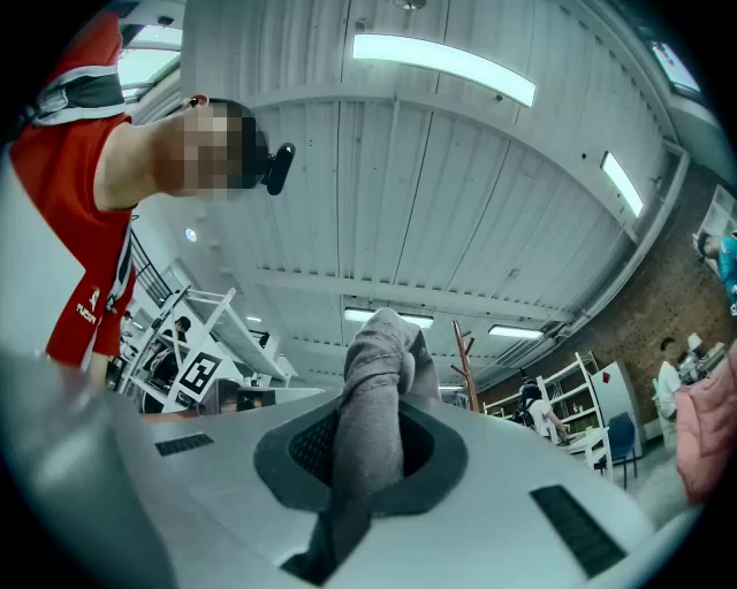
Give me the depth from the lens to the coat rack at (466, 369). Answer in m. 0.66
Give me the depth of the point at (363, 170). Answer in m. 1.29
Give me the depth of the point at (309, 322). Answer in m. 3.02
